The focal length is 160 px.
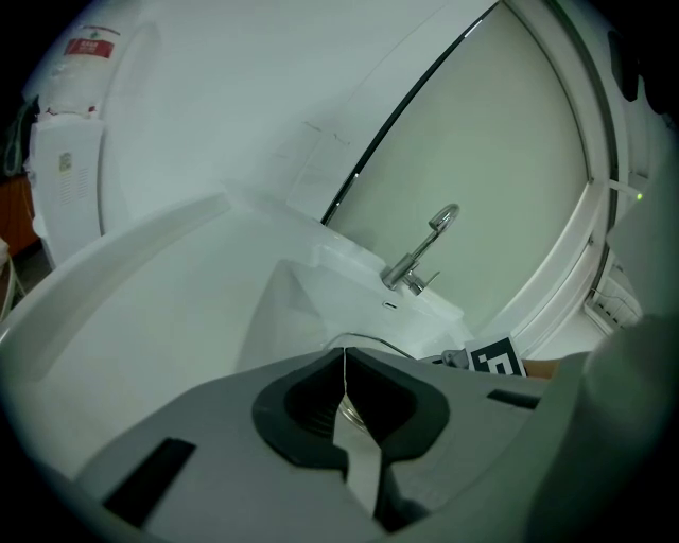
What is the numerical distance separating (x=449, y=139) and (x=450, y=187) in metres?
0.176

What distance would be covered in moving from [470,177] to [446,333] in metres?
0.612

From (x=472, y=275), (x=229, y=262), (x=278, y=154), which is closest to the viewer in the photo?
(x=229, y=262)

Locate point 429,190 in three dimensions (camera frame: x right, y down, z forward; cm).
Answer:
(31.8, -29.3, 49.9)

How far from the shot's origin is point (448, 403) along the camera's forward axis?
42 mm

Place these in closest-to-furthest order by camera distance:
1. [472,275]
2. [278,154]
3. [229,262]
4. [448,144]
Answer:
[229,262] < [278,154] < [448,144] < [472,275]

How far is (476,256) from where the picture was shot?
665mm

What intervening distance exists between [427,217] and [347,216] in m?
0.306

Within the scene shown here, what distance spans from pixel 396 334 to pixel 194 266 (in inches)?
20.33

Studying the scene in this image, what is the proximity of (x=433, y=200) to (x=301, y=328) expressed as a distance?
60.7cm

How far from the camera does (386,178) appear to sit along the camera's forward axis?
1.558 feet

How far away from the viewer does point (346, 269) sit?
0.384 m

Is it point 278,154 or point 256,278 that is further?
point 278,154

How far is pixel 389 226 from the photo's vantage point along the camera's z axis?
0.559 metres

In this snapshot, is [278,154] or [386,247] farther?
[386,247]

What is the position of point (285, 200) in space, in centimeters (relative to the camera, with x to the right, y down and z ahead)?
(-13.3, -17.2, 36.0)

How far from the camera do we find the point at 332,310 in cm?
37.9

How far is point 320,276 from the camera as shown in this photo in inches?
13.36

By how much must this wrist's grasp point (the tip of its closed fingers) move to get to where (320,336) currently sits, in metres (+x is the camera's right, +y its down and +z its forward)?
(-0.054, 0.098, 0.243)

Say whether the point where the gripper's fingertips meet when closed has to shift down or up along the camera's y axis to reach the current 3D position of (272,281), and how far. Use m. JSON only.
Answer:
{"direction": "up", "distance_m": 0.037}

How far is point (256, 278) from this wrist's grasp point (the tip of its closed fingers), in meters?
0.174

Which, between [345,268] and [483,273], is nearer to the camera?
[345,268]

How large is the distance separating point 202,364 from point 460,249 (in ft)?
2.888

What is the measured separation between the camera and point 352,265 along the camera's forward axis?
0.418m

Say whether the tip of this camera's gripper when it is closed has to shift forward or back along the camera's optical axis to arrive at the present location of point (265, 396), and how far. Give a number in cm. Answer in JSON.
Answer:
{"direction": "back", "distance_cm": 6.1}

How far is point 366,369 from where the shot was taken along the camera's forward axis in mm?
78

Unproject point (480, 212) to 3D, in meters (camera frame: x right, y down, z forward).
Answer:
(0.612, -0.259, 0.551)
